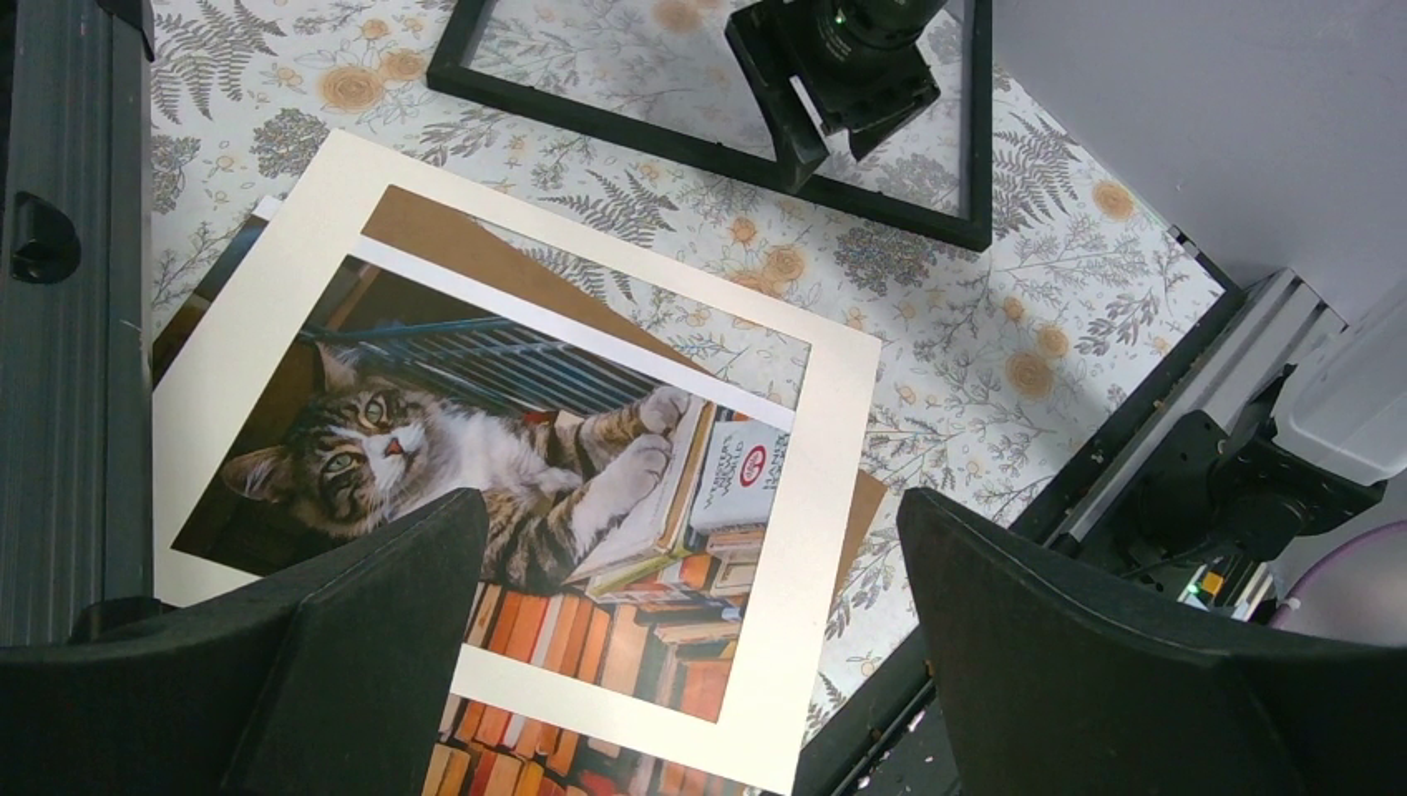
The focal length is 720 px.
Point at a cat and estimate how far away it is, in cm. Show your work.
Location: (384, 446)
Edges: (259, 449), (646, 494)
Size in pixels = sqrt((646 - 259)^2 + (494 - 449)^2) = 390 px
Physical size ≈ 21.9 cm
Depth = focal length * physical size / size in pixels = 720 * 21.9 / 390 = 40.4 cm
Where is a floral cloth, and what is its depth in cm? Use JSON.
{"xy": [1027, 327], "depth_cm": 55.2}
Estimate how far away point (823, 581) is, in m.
0.44
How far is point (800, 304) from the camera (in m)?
0.51
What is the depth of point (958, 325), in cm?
53.8
